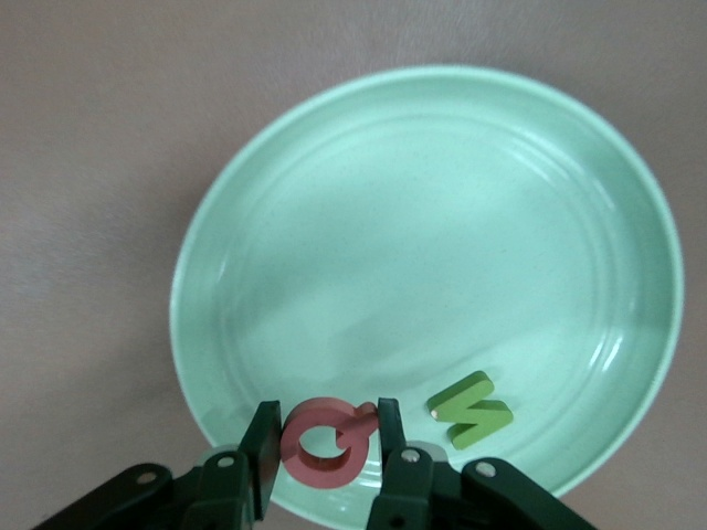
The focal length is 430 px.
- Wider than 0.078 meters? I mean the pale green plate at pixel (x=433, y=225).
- Yes
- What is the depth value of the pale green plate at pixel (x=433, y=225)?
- 17.5 centimeters
